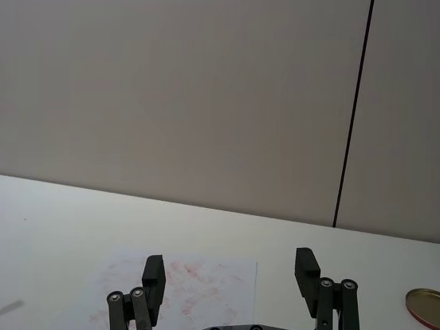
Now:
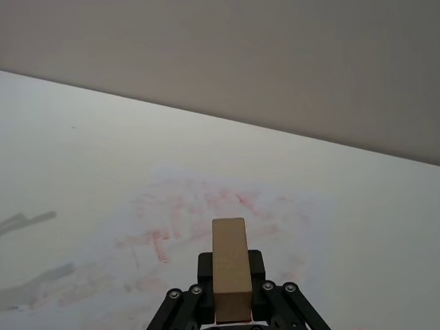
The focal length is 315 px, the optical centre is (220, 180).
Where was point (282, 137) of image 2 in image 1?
[212, 213]
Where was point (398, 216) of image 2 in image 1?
hidden
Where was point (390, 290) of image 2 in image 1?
[298, 321]
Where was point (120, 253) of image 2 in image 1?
[94, 325]
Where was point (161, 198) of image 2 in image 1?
[120, 275]
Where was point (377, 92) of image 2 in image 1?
[276, 177]
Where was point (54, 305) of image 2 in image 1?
out of view
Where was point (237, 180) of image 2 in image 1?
[180, 253]
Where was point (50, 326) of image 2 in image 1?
out of view
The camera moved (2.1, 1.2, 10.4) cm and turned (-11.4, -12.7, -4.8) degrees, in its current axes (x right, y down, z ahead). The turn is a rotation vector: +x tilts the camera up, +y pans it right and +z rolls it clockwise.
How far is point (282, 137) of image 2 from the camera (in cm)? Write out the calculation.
In image 1: (212, 213)
Lens distortion: small
Corrected for the turn = (212, 213) rotated by (11.4, 12.7, 4.8) degrees = (283, 152)
Shift in y = 152 - 137 = 15 px
Pixels from centre = 152 - 180 = -28 px
Depth = (focal length · move down - pixels from centre · move ahead) / shift = (315 · 1.2 - (-28) · 10.4) / 15 = (378 - (-291.2)) / 15 = 669.2 / 15 = 44.6 cm
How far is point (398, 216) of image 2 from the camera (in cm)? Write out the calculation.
In image 1: hidden, so can't triangulate
Depth by eye ≈ 30.4 cm
